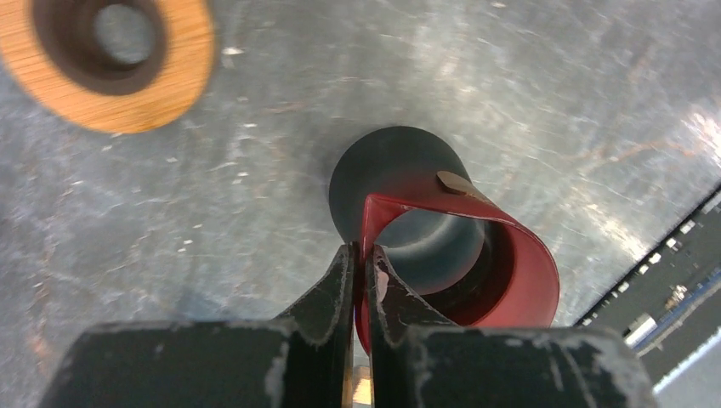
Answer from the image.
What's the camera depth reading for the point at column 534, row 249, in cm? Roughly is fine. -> 15 centimetres
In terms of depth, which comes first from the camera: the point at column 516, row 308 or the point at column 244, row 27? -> the point at column 516, row 308
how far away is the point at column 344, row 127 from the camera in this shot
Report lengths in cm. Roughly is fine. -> 23 centimetres
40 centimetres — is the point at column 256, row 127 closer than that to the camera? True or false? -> true
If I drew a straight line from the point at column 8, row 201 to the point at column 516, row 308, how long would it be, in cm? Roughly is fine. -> 29 centimetres
